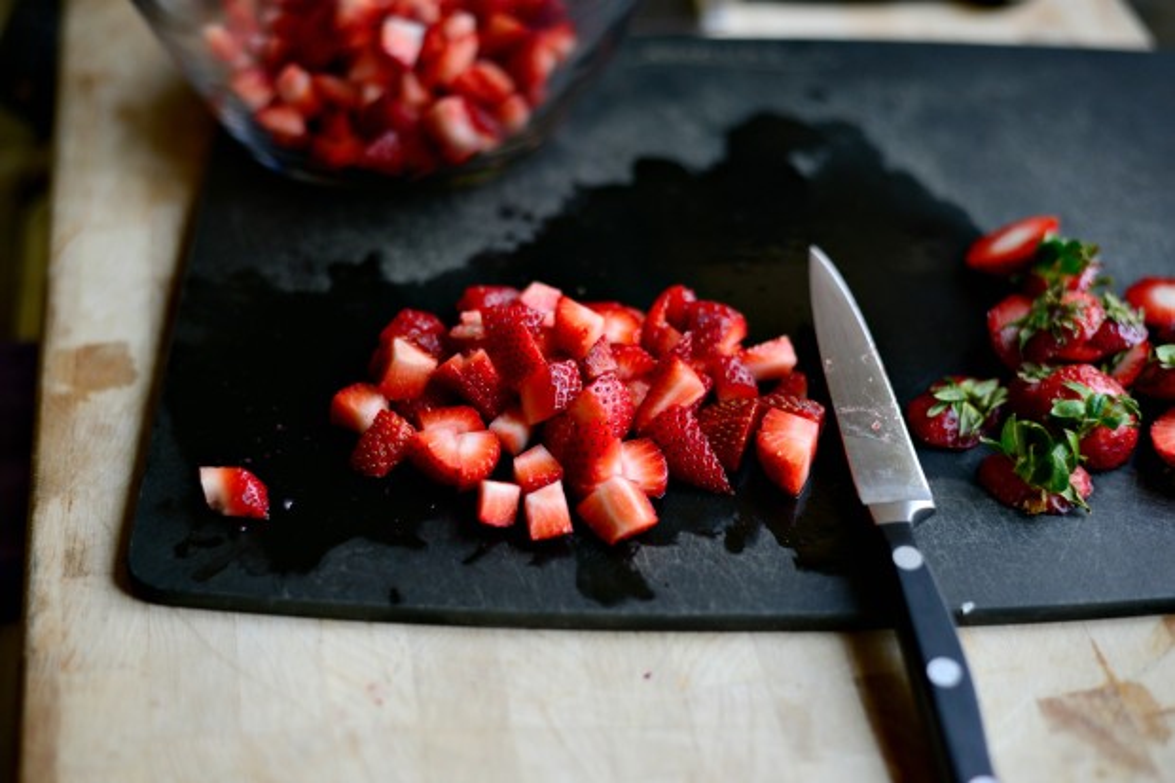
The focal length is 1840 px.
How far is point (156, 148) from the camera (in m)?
0.75
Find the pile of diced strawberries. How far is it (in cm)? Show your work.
Location: (580, 404)
Edges: (334, 400), (823, 408)
Span in pixels = √((823 − 334)² + (408 − 400)²) = 489 px
Physical span ≈ 16.4 cm
Depth = focal length × physical span / span in pixels = 1840 × 16.4 / 489 = 61.7 cm
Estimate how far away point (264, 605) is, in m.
0.58
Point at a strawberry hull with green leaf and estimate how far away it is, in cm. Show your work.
Location: (1035, 469)
Edges: (988, 442), (1090, 493)
Span in pixels = √((1090 − 988)² + (493 − 442)²) = 114 px
Physical span ≈ 3.7 cm
Depth = focal length × physical span / span in pixels = 1840 × 3.7 / 114 = 59.7 cm
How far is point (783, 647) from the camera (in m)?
0.58
